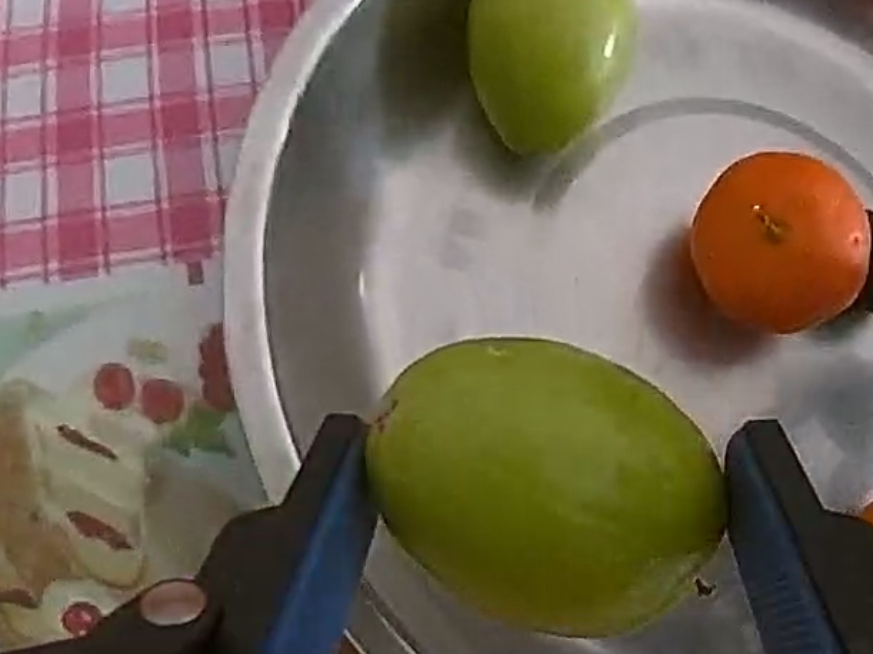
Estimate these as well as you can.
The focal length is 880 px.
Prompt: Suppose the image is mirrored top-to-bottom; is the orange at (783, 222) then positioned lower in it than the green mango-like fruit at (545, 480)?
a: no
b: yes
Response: b

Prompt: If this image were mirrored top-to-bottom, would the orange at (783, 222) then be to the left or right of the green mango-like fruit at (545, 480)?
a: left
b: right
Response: b

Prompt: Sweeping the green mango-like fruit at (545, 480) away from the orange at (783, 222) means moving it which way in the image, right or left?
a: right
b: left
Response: b

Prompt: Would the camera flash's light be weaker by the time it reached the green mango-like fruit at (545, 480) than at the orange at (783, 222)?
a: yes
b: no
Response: b

